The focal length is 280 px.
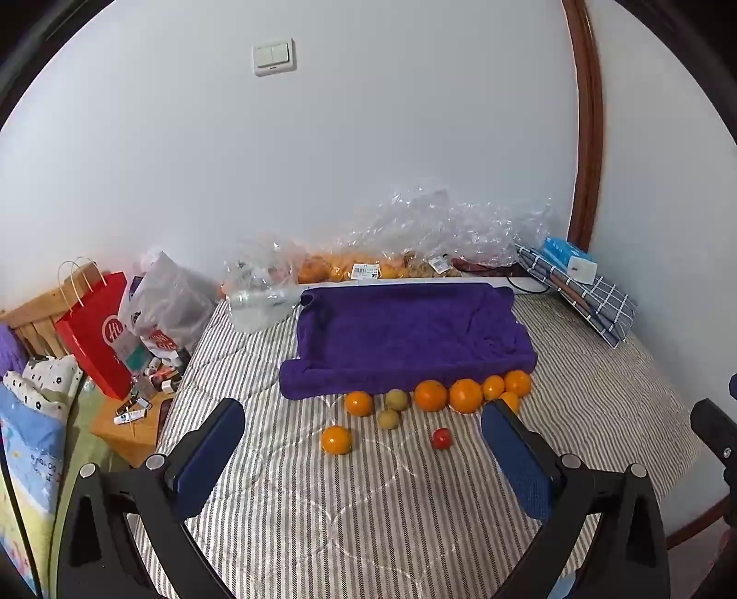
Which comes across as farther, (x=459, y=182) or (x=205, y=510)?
(x=459, y=182)

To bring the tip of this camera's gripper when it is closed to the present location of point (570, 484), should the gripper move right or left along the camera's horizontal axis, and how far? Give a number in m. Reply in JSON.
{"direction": "right", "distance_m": 0.056}

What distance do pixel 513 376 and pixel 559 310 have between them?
28.1cm

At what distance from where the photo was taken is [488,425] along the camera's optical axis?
10.1 cm

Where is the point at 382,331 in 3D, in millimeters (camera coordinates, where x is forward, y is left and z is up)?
(461, -28, -19)

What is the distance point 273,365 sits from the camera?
0.418m

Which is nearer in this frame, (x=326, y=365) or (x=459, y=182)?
(x=326, y=365)

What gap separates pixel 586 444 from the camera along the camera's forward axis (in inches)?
10.13

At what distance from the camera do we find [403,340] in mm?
440

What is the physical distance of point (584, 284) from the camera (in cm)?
50.5

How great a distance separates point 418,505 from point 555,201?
79.9 centimetres

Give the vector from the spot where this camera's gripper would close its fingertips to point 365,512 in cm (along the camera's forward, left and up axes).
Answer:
(10.8, -0.1, -16.0)

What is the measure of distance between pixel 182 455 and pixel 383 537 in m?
0.236

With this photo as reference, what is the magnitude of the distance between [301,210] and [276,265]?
18.6 centimetres

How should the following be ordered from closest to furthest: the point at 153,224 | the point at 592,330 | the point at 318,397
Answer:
the point at 318,397, the point at 592,330, the point at 153,224

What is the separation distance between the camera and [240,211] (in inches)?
22.75

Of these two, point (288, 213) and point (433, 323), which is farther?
point (288, 213)

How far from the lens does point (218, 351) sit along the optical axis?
0.444 meters

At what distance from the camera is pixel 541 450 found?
0.068 meters

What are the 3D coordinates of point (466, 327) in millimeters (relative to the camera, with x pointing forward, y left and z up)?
(448, -169, -14)

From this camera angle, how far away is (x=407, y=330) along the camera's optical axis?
1.510 feet

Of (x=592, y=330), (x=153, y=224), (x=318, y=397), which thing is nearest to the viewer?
(x=318, y=397)

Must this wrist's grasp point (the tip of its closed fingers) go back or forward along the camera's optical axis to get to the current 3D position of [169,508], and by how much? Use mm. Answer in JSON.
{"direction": "back", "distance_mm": 84}

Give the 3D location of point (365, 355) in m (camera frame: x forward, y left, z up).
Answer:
(0.416, -0.001, -0.054)

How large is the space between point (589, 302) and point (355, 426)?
0.481 m

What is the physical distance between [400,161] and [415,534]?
0.652 metres

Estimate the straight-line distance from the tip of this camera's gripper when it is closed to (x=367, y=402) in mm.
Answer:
210
